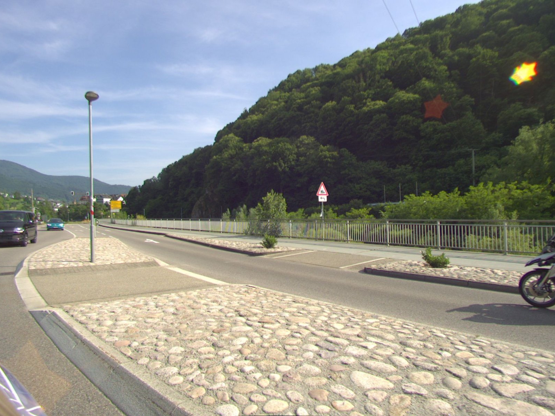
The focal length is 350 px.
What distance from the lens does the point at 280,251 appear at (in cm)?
1541

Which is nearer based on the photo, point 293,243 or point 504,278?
point 504,278

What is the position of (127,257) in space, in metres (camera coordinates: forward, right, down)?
(12.38, -5.34, 1.72)

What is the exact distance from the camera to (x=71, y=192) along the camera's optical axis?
76.1 metres

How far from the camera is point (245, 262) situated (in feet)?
41.3

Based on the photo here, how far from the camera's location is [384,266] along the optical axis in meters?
10.4

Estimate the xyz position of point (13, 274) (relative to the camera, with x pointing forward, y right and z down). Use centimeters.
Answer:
(916, -694, 170)

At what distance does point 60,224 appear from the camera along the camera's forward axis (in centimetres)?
4579

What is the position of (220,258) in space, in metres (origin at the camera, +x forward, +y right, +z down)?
(13.78, -2.28, 1.96)

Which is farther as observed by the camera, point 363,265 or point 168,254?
point 168,254

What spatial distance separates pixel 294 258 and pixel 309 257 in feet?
1.93

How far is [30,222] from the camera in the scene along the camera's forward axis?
19.7 m

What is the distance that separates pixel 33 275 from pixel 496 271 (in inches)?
489

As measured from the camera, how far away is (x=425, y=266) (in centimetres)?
1055

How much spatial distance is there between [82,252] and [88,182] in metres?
4.12

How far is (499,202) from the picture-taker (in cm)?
4015

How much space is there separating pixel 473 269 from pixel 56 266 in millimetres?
12130

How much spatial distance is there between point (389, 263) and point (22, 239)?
19072mm

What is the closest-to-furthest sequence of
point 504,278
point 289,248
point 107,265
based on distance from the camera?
point 504,278 → point 107,265 → point 289,248

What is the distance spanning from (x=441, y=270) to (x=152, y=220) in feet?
139

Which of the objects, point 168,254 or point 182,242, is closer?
point 168,254

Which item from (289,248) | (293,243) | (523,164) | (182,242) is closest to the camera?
(289,248)

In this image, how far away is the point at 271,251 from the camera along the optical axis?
15410 millimetres
